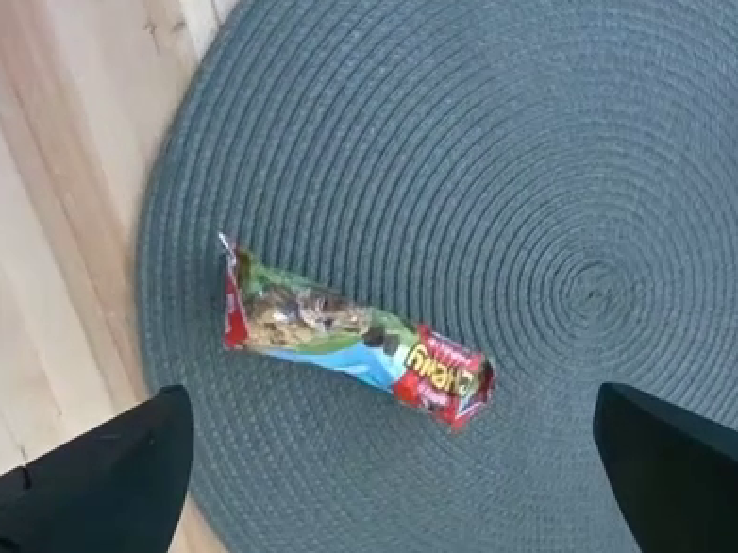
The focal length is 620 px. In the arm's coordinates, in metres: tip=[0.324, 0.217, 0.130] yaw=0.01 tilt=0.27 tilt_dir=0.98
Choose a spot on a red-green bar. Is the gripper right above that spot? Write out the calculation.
Red-green bar: pixel (353, 333)
Going straight down, the gripper lands at: (335, 326)
Error right in the picture ≈ 0.007 m
Error up in the picture ≈ -0.003 m
Picture right, in the arm's axes = (cos(yaw), sin(yaw)) = (cos(0.01), sin(0.01)) = (1.000, 0.010)
Picture up, in the arm's axes = (-sin(yaw), cos(yaw)) = (-0.010, 1.000)
Move = error right × picture right + error up × picture up = 0.007 × (1.000, 0.010) + (-0.003) × (-0.010, 1.000) = (0.007, -0.003) m
Goal = tip + move = (0.324, 0.217) + (0.007, -0.003) = (0.331, 0.214) m
Distance to move = √(0.007² + (-0.003)²) = 0.008 m
Lined up (within 0.02 m)? 0.008 < 0.02, so yes
